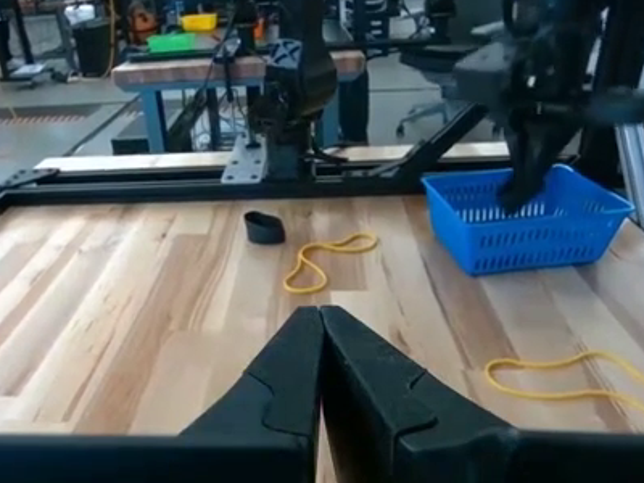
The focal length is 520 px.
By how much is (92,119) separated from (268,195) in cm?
397.3

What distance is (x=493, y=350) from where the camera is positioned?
15.41 inches

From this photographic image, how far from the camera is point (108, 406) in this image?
34.2 cm

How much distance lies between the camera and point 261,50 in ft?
5.227

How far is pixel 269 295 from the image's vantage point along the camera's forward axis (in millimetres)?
459

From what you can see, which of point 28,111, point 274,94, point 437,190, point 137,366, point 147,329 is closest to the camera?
point 137,366

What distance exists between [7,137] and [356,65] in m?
3.360

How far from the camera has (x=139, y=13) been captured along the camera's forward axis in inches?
212.21

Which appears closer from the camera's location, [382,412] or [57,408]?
[382,412]

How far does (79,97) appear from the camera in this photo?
15.739 ft

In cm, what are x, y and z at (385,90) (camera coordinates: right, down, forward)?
(48.5, -117.3, 412.1)

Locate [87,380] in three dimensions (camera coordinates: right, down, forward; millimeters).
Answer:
(-170, 101, 364)

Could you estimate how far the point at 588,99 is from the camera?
0.402 m

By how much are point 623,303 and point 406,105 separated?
11.264ft

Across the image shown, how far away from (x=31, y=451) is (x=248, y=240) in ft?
1.703

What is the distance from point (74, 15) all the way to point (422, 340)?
594.4 cm

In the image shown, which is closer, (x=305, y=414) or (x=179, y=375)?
(x=305, y=414)

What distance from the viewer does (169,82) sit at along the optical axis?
5.229 ft

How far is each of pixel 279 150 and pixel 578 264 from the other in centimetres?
34.0

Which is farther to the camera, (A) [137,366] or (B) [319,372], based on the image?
(A) [137,366]

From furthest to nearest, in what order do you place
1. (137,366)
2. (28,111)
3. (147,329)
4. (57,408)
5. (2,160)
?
(28,111)
(2,160)
(147,329)
(137,366)
(57,408)

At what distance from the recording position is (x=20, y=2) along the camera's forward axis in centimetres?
484.3

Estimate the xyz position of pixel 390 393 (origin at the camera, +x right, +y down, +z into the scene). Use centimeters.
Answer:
(0.9, 2.0, 6.9)
